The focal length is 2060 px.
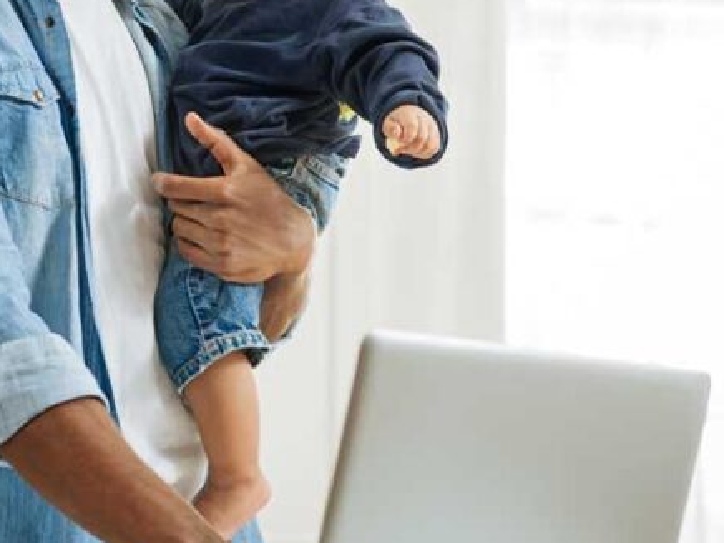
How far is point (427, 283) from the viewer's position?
178 inches

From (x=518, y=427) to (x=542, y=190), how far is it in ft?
11.6

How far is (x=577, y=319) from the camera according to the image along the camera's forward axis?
4582 mm

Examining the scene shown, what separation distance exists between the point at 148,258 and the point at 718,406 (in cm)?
315

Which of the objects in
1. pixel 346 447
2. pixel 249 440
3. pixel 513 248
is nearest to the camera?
pixel 346 447

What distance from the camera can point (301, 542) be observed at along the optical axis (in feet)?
14.3

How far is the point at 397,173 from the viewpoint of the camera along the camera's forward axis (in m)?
4.52

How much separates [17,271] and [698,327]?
340cm

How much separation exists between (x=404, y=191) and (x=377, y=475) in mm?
3488

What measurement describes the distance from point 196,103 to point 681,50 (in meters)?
3.10

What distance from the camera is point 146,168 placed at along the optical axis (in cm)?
167

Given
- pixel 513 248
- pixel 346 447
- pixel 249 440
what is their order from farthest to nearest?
pixel 513 248 > pixel 249 440 > pixel 346 447

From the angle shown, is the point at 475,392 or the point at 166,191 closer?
the point at 475,392

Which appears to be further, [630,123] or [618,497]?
[630,123]

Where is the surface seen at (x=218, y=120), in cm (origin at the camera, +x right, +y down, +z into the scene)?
(-12, -13, 177)

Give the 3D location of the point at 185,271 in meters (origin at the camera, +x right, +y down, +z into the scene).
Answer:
(-0.14, 0.00, 1.64)

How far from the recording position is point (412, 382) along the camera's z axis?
1.05 meters

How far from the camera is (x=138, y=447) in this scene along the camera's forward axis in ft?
5.17

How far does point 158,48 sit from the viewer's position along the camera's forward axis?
1791 millimetres

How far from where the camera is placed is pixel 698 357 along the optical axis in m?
4.59

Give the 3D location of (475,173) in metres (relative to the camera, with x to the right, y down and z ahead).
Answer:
(0.25, -0.22, 4.57)

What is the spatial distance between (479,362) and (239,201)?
58 cm

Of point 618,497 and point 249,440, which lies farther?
point 249,440
